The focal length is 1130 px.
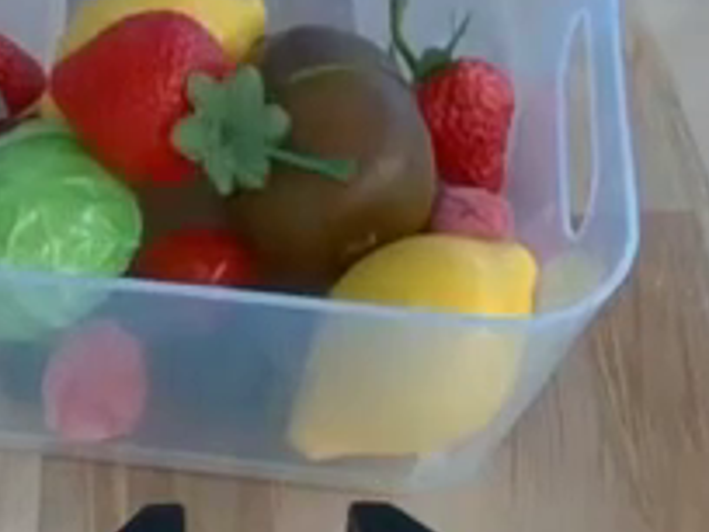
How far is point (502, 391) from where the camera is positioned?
223mm

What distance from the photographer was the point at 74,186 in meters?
0.250

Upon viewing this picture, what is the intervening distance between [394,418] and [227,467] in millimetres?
47

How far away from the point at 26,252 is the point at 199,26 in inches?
2.83

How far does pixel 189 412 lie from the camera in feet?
0.772

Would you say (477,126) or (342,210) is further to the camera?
(477,126)

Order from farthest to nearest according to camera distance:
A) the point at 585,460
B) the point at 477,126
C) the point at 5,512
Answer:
the point at 477,126
the point at 585,460
the point at 5,512

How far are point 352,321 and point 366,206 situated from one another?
2.51 inches

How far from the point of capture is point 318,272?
0.886 feet

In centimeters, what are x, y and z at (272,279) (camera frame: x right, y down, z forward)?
(-2.1, 0.4, 27.4)

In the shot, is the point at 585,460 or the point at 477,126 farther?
the point at 477,126

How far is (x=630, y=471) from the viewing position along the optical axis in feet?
0.888

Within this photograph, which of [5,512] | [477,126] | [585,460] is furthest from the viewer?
[477,126]

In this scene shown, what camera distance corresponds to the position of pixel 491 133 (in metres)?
0.293

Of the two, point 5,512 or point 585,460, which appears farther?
point 585,460

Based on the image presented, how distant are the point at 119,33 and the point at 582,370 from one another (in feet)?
0.451

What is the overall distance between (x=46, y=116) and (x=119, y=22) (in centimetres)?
3.1

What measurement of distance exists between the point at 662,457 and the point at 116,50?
6.21 inches

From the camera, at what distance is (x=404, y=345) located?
21.0 centimetres

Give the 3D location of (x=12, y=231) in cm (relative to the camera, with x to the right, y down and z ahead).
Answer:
(-7.5, -0.8, 24.0)

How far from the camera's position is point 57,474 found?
25.4 centimetres

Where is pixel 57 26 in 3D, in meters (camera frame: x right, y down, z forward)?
(-0.087, -0.070, 0.328)

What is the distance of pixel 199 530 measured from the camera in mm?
250
